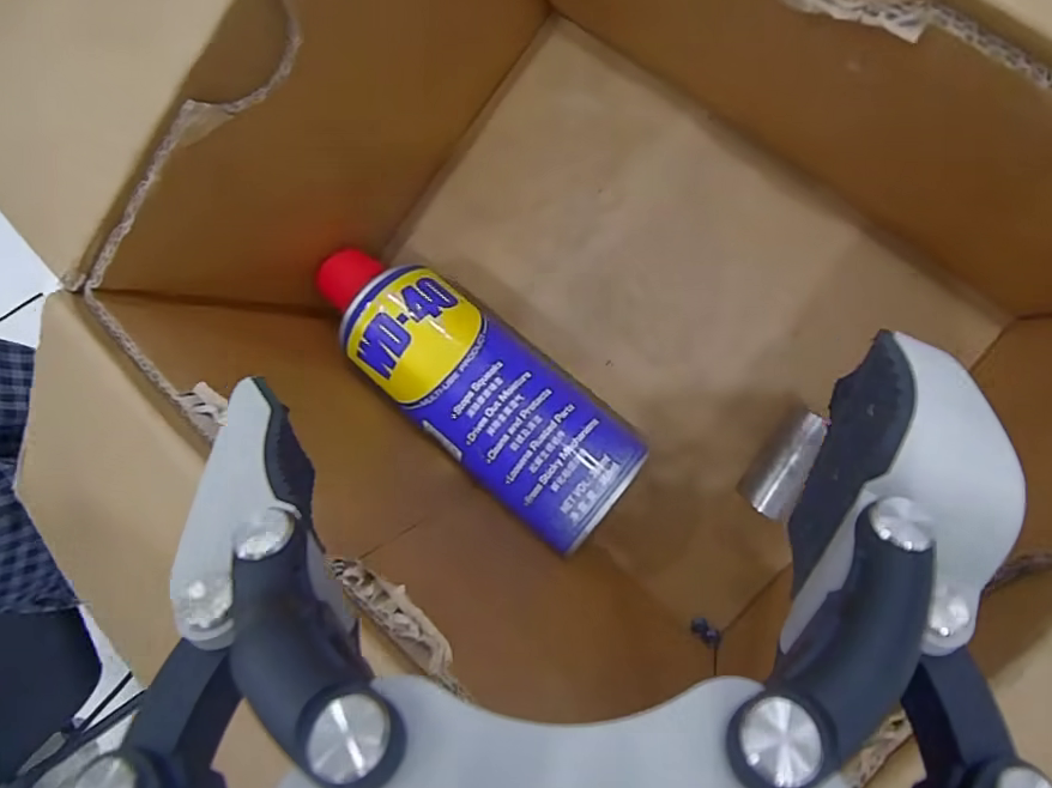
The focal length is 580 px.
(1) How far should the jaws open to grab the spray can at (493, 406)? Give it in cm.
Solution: Close to 6.2 centimeters.
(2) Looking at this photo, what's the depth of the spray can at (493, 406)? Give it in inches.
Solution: Maybe 10.1 inches.
